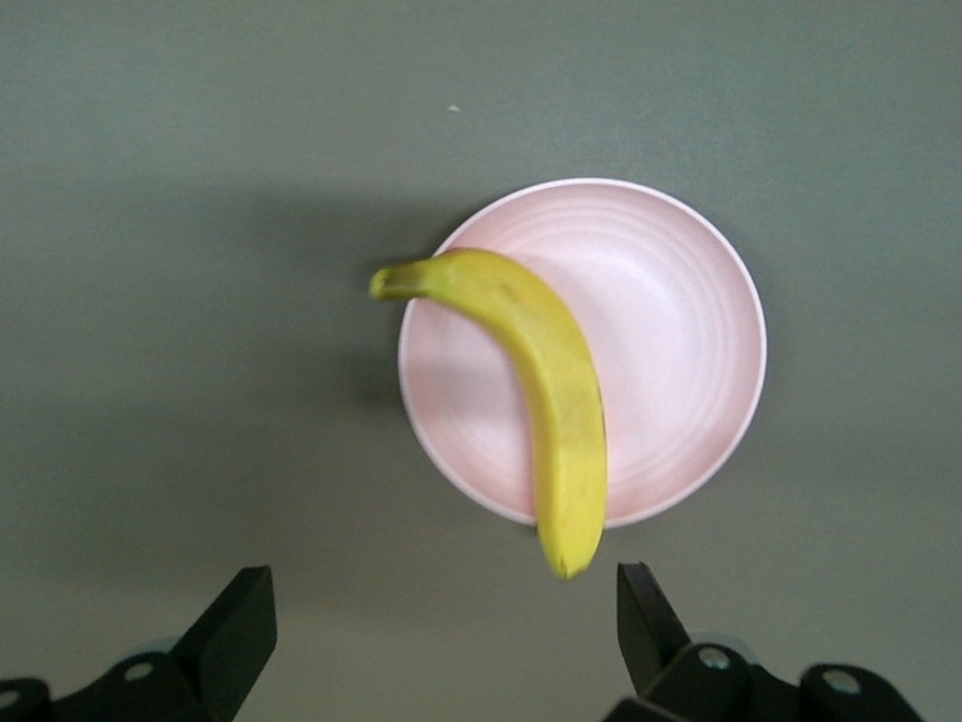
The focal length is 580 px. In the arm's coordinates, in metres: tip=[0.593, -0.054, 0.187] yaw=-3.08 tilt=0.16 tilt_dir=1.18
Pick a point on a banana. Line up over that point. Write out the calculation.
Banana: pixel (483, 285)
Going straight down, the gripper lands at: (484, 386)
Error right in the picture ≈ 0.002 m
Error up in the picture ≈ 0.063 m
Picture right, in the arm's axes = (cos(yaw), sin(yaw)) = (cos(-3.08), sin(-3.08)) = (-0.998, -0.062)
Picture up, in the arm's axes = (-sin(yaw), cos(yaw)) = (0.062, -0.998)
Move = error right · picture right + error up · picture up = 0.002 · (-0.998, -0.062) + 0.063 · (0.062, -0.998) = (0.002, -0.063) m
Target = tip + move = (0.593, -0.054) + (0.002, -0.063) = (0.595, -0.117) m
Distance to move = √(0.002² + (-0.063)²) = 0.063 m
Lined up already (within 0.02 m)? 0.063 ≥ 0.02, so no
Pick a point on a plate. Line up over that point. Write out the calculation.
Plate: pixel (659, 292)
Going straight down, the gripper lands at: (484, 386)
Error right in the picture ≈ 0.096 m
Error up in the picture ≈ 0.054 m
Picture right, in the arm's axes = (cos(yaw), sin(yaw)) = (cos(-3.08), sin(-3.08)) = (-0.998, -0.062)
Picture up, in the arm's axes = (-sin(yaw), cos(yaw)) = (0.062, -0.998)
Move = error right · picture right + error up · picture up = 0.096 · (-0.998, -0.062) + 0.054 · (0.062, -0.998) = (-0.092, -0.060) m
Target = tip + move = (0.593, -0.054) + (-0.092, -0.060) = (0.501, -0.114) m
Distance to move = √((-0.092)² + (-0.060)²) = 0.110 m
Lined up already (within 0.02 m)? 0.110 ≥ 0.02, so no
